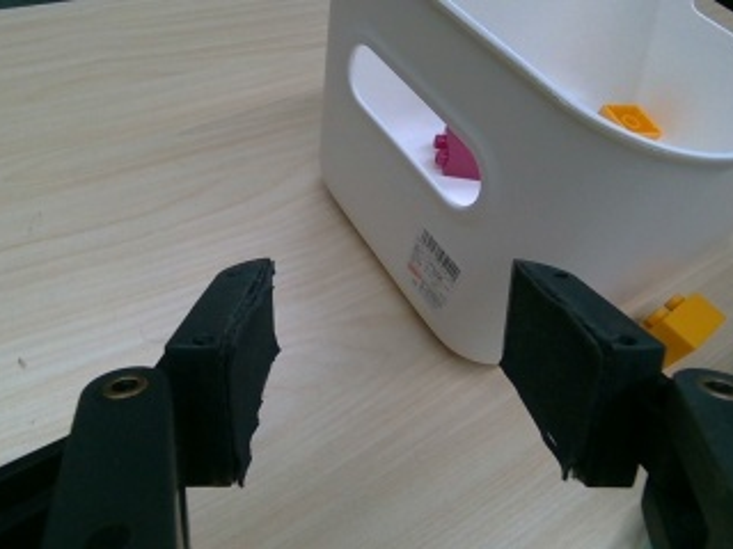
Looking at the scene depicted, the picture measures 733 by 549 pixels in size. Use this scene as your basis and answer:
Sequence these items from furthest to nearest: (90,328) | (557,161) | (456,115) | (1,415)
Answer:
(90,328) > (1,415) > (456,115) > (557,161)

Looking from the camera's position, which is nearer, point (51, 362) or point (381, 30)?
point (381, 30)

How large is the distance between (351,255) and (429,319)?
0.206ft

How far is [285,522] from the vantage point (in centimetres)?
19.4

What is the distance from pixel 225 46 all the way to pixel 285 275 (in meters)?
0.21

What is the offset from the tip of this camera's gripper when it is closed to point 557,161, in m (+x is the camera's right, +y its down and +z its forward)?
(0.047, -0.039, 0.026)

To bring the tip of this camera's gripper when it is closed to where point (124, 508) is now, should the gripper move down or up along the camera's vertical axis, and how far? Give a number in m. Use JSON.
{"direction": "down", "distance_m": 0.016}

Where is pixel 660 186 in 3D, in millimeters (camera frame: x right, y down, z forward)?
(77, -23, 132)

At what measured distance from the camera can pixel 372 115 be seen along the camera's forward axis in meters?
0.21

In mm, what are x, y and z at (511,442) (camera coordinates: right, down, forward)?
(66, 77, 229)

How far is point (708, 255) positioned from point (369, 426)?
252 mm

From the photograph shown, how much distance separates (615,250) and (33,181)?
0.948 ft

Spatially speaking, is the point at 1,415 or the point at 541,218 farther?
the point at 1,415

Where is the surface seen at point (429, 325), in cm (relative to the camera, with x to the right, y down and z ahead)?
(3.0, 2.5, 24.0)

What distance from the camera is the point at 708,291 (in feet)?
1.00

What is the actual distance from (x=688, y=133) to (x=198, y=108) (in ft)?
1.08

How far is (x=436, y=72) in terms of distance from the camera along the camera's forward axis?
0.17 meters

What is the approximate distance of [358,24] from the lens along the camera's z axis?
19.4 centimetres

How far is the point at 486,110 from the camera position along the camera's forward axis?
0.501 feet

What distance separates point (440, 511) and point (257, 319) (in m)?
0.16

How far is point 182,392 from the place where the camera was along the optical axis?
0.238ft

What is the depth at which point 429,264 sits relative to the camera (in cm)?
21.6

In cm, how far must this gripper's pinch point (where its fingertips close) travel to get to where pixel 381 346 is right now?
13.5

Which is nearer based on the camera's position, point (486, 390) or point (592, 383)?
point (592, 383)

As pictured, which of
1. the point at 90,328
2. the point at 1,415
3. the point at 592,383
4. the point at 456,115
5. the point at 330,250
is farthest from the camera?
the point at 330,250

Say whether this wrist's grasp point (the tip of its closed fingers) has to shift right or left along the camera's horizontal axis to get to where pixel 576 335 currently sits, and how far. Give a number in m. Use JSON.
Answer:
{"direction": "right", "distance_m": 0.027}

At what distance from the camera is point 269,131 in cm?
32.2
